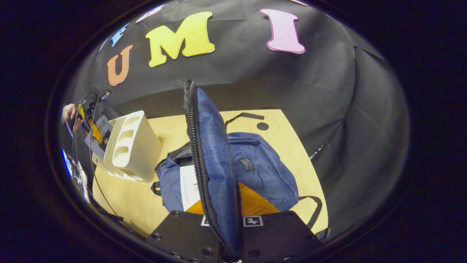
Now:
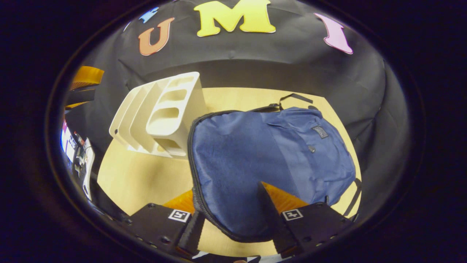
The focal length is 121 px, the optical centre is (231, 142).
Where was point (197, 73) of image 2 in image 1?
[142, 112]
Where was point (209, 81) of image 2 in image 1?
[165, 110]
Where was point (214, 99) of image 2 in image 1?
[170, 130]
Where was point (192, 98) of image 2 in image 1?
[138, 136]
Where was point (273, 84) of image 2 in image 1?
[222, 106]
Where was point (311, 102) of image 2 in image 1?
[262, 118]
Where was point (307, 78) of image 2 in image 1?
[255, 94]
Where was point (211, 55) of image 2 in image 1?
[162, 86]
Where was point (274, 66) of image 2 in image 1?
[218, 88]
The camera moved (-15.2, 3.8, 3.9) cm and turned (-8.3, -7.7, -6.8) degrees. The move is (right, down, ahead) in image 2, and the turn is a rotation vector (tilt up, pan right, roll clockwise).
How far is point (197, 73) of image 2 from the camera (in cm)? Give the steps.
Same point in image 1: (142, 112)
Lens distortion: too large to triangulate
Depth by eye ≈ 32.5 cm
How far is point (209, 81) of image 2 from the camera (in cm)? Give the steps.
Same point in image 1: (165, 110)
Lens distortion: too large to triangulate
Depth by eye ≈ 57.6 cm
